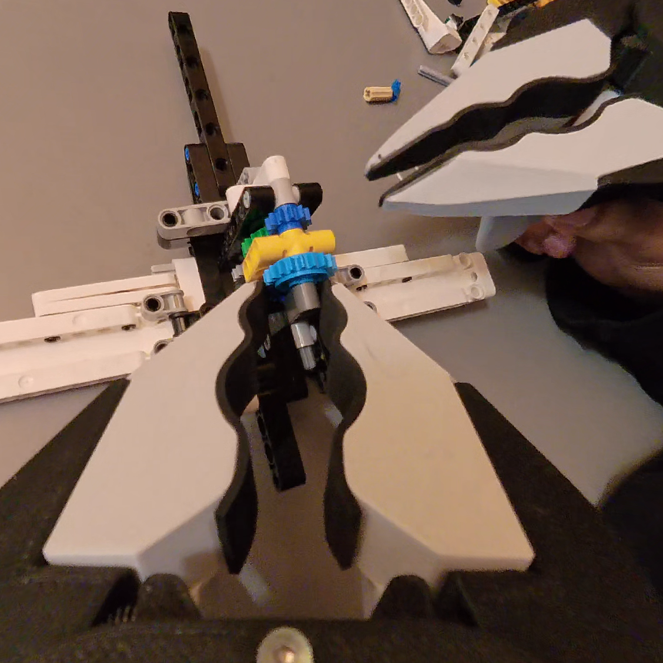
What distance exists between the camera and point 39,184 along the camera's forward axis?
0.552 feet

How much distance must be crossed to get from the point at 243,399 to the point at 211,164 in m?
0.120

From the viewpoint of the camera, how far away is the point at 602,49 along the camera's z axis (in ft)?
0.583

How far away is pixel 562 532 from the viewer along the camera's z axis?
2.75 inches

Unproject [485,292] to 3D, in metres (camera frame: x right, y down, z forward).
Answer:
(0.076, -0.020, 0.248)

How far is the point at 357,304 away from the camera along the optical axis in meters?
0.122

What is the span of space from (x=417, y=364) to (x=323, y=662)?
0.202 feet

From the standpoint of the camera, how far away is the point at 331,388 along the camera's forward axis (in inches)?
4.27

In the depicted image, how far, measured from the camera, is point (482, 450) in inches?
3.24

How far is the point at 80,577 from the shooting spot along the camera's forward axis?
59mm

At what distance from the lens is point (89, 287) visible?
0.530 ft

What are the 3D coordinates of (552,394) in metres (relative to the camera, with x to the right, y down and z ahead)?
(0.116, 0.034, 0.265)

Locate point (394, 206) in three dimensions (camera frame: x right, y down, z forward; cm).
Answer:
(2.0, -4.1, 15.9)

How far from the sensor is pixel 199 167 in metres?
0.186

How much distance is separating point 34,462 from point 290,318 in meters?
0.079

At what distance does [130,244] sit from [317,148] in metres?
0.111
